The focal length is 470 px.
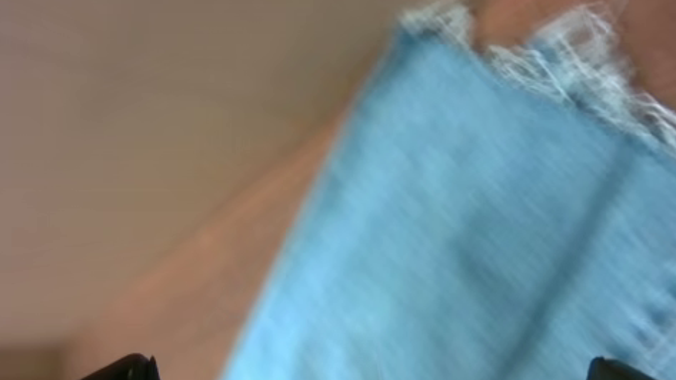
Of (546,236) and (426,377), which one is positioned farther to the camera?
(426,377)

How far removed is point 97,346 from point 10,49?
53.5 centimetres

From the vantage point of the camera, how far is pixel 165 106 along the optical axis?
0.794ft

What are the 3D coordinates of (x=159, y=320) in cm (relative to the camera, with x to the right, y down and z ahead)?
(-17.4, 12.8, 46.1)

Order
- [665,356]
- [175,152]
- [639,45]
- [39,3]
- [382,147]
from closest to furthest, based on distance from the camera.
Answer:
[665,356], [639,45], [39,3], [382,147], [175,152]

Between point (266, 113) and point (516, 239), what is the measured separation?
15.0 cm

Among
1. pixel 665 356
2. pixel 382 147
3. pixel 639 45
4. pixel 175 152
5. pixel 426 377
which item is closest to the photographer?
pixel 665 356

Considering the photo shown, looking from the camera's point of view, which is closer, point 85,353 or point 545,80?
point 545,80

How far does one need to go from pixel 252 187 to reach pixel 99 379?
0.269m

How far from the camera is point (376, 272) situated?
9.24 inches

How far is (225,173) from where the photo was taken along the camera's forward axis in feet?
1.045

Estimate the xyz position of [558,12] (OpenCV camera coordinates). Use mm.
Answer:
(87, -70, 178)

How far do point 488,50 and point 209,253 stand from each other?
0.281m

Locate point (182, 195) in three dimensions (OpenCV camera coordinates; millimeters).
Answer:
(-110, 4, 340)

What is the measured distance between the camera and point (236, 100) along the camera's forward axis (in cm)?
24.5

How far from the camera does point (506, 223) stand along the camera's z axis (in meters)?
0.181

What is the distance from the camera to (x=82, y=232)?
37.6cm

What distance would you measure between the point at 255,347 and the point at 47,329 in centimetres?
50.0

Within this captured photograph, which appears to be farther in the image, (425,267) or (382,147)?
(382,147)

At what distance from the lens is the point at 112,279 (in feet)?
1.640

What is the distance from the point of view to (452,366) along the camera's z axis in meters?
0.191

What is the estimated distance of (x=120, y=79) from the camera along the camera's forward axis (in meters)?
0.218

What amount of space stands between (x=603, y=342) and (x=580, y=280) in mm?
21
